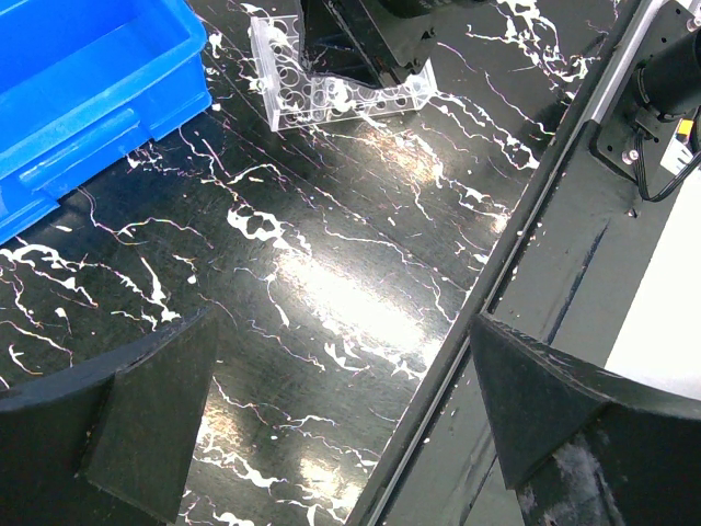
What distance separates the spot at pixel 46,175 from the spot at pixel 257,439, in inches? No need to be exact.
Somewhere around 9 in.
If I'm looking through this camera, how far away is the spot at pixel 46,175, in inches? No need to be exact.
About 10 in from the camera.
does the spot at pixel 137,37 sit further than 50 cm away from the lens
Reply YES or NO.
NO
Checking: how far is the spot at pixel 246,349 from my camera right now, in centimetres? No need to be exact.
It's 32 cm away.
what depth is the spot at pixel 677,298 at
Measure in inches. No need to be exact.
That's 16 in.
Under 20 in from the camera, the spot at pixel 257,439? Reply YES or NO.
YES
